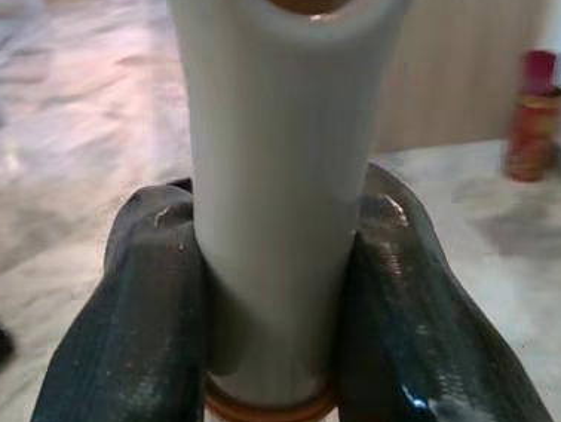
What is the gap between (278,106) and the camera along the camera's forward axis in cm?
6.1

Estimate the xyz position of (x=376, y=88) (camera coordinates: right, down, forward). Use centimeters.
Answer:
(1.0, -1.3, 6.6)

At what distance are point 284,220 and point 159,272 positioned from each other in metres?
0.01

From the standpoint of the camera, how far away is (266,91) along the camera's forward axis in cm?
6.0

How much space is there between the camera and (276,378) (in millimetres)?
85

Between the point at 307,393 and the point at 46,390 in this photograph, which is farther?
the point at 307,393

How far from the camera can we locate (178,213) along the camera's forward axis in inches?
3.03

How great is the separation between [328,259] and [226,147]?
0.02 m

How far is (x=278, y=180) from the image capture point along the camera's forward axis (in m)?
0.07

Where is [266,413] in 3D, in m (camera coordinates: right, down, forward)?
(-0.002, 0.029, 0.089)

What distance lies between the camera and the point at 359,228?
0.08 meters

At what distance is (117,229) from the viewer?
0.08m

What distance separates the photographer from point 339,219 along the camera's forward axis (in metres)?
0.07

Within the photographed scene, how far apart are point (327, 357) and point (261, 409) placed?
0.042ft

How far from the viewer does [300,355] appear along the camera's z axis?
83 millimetres

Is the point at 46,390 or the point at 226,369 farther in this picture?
the point at 226,369

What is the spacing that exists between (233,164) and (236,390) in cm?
3.8

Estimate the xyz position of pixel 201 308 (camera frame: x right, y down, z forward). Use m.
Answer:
(-0.009, 0.011, 0.068)

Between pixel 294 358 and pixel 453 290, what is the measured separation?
2.5 centimetres

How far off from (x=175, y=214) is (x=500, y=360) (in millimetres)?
40
